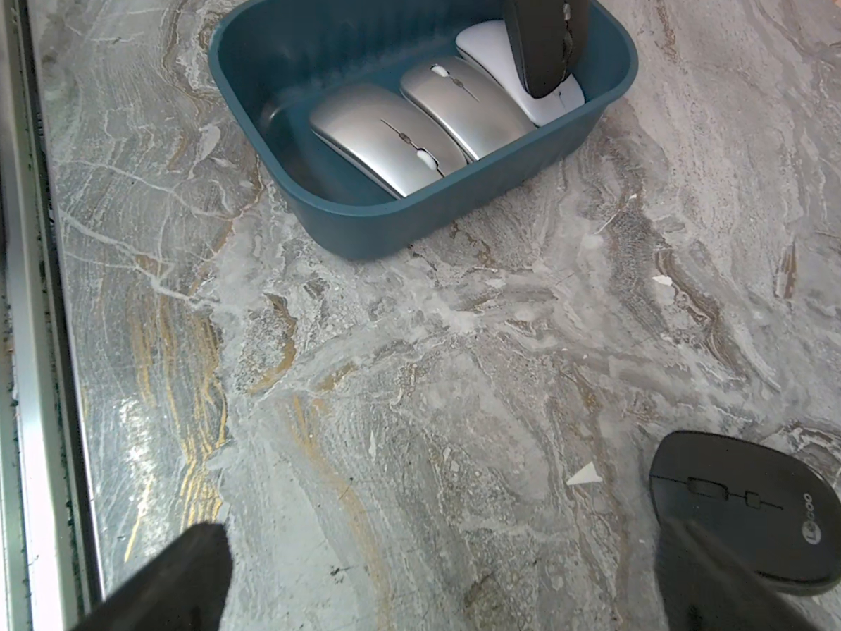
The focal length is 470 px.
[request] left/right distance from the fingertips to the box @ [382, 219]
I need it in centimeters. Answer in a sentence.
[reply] The sideways correction needed to align the end effector with the box @ [382, 219] is 3.3 cm left.
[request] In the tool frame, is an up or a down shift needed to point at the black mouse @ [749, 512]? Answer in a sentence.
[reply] To aim directly at the black mouse @ [749, 512], the end effector must shift, in its own frame, down.
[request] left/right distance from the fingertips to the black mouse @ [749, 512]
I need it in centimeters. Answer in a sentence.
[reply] The sideways correction needed to align the end effector with the black mouse @ [749, 512] is 14.1 cm right.
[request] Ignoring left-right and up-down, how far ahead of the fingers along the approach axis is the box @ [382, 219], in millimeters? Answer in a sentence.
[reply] The along-axis distance from the fingertips to the box @ [382, 219] works out to 152 mm.
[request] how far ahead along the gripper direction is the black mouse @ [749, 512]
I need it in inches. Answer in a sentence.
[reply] To be level with the black mouse @ [749, 512], the gripper must still advance 3.6 in.
